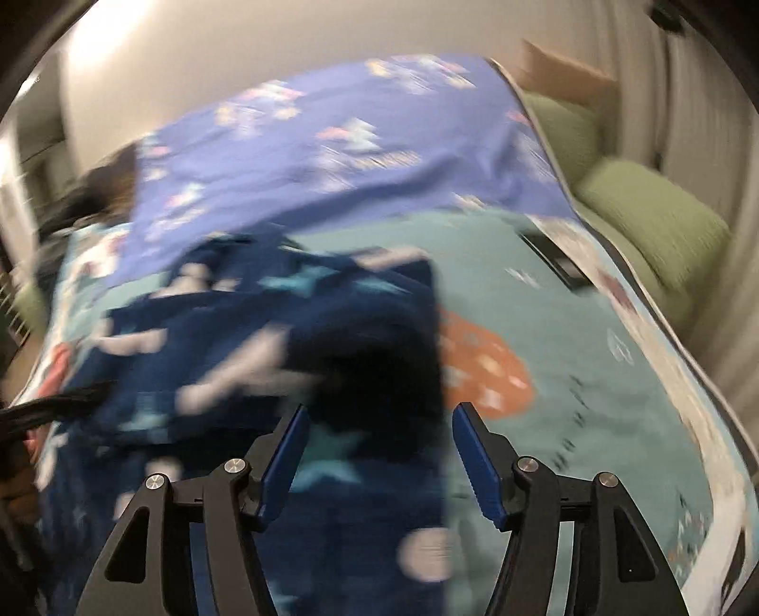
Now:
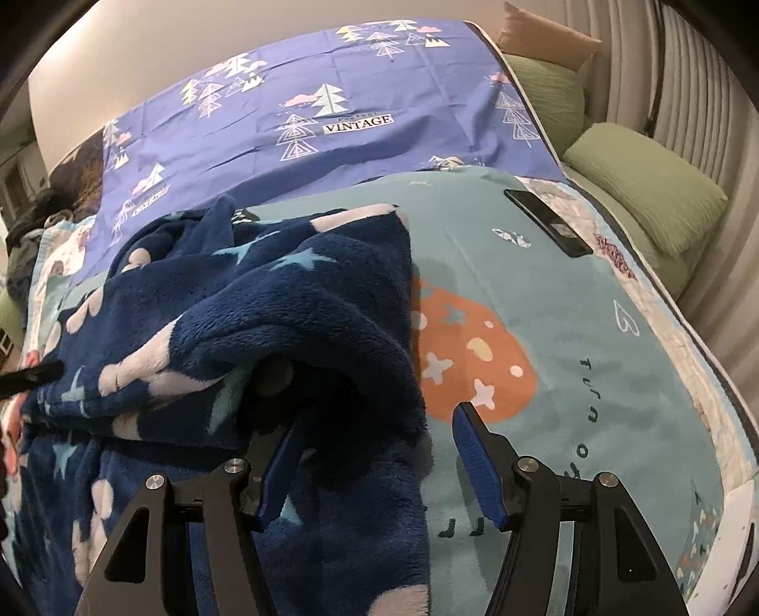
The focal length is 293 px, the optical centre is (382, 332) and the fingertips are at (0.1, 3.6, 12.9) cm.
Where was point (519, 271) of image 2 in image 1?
[527, 305]
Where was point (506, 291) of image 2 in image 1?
[514, 321]
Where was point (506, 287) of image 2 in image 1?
[515, 318]
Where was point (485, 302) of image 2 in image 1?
[496, 329]
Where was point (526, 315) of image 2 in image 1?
[530, 341]
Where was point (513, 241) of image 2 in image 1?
[522, 279]
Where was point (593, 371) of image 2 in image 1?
[584, 387]
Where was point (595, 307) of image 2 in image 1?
[592, 336]
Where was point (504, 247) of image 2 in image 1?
[515, 284]
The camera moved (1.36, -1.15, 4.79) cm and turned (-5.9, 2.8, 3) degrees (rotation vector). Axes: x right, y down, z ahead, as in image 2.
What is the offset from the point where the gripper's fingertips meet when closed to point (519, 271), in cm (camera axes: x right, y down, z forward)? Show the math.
In image 1: (527, 305)
Lens distortion: too large to triangulate
Depth by eye ≈ 24.1 cm
Right of the camera ≈ 12.4 cm
Down from the camera ≈ -5.5 cm
Offset = (right, down, depth) - fingertips = (12.4, -5.5, 24.1) - (0.1, 3.6, 12.9) = (12.3, -9.1, 11.2) cm
If I closed now, would that point be between the fingertips? no
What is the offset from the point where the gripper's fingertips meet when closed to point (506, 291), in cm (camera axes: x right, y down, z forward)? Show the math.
In image 1: (514, 321)
Lens distortion: small
Without the rotation = (514, 321) rotated by (5.9, -2.8, -3) degrees = (497, 285)
Parallax in x = 497 - 506 = -9 px, too small to triangulate
Depth by eye ≈ 21.9 cm
Right of the camera ≈ 10.0 cm
Down from the camera ≈ -3.3 cm
Offset = (right, down, depth) - fingertips = (10.0, -3.3, 21.9) - (0.1, 3.6, 12.9) = (9.9, -6.9, 9.0) cm
If I closed now, would that point be between the fingertips? no
